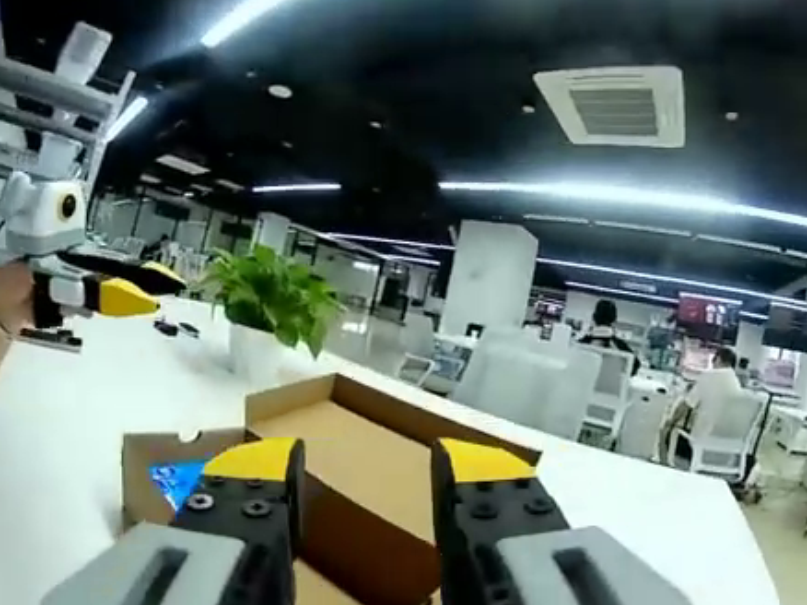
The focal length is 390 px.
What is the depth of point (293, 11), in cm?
217.8
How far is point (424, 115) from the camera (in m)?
3.13
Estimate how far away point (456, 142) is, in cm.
342.0
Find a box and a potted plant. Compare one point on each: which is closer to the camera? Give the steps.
Box: pixel (365, 569), depth ≈ 27.0 cm
Potted plant: pixel (275, 301), depth ≈ 87.7 cm
Compare the depths: 27.0 < 87.7
Closer to the camera: box
